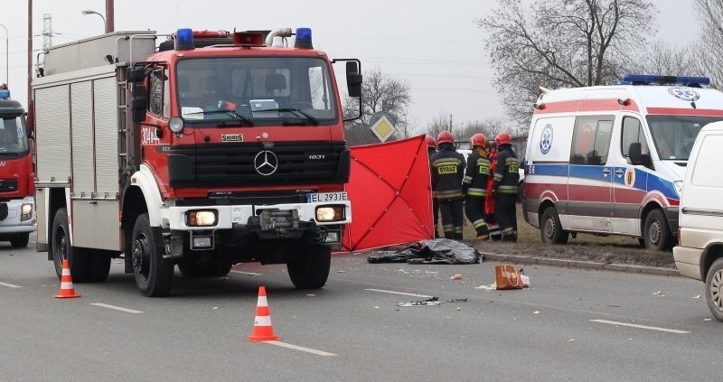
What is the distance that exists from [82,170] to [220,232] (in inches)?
127

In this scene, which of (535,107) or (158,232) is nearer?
(158,232)

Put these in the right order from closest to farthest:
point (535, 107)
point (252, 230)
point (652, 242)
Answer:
point (252, 230), point (652, 242), point (535, 107)

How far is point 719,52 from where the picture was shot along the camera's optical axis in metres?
46.5

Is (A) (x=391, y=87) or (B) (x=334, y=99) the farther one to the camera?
(A) (x=391, y=87)

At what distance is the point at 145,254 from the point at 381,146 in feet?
25.2

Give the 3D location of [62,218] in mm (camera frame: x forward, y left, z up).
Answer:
(17797, 4178, -392)

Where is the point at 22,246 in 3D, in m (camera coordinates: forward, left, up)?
(27.06, 7.22, -1.19)

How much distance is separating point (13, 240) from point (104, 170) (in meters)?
12.0

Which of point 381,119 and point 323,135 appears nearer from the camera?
point 323,135

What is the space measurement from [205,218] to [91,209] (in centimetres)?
301

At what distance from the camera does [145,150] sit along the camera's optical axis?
1493cm

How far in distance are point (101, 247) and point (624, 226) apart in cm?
839

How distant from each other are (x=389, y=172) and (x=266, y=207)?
25.6 feet

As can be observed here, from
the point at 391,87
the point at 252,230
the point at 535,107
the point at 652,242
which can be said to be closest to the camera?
the point at 252,230

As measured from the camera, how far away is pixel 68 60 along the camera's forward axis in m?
17.4

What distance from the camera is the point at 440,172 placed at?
22.7 m

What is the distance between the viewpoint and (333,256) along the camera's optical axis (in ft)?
71.1

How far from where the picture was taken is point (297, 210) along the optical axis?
14508mm

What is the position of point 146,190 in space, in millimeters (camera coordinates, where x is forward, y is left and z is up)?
(14648, 2471, 10)

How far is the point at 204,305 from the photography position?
14.2 metres

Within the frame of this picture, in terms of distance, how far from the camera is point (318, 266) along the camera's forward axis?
15.7m

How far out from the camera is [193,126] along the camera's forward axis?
46.7 feet
